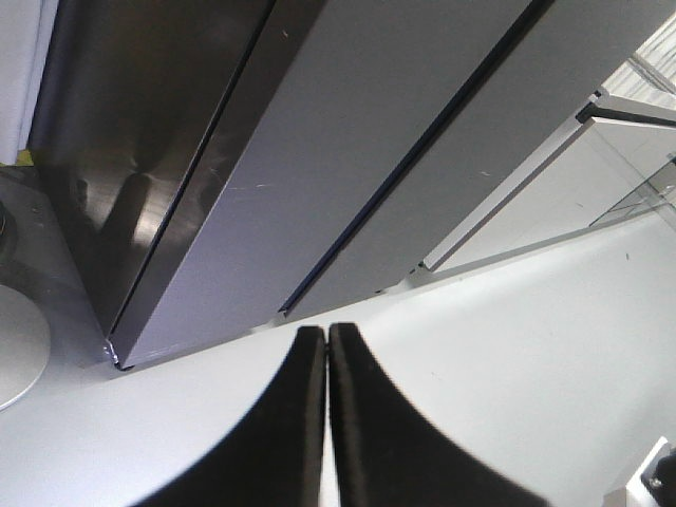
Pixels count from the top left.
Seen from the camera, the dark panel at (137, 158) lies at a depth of 30.9 inches.
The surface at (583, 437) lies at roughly 65.0 inches from the camera.
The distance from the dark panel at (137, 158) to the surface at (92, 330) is 20.1 inches.
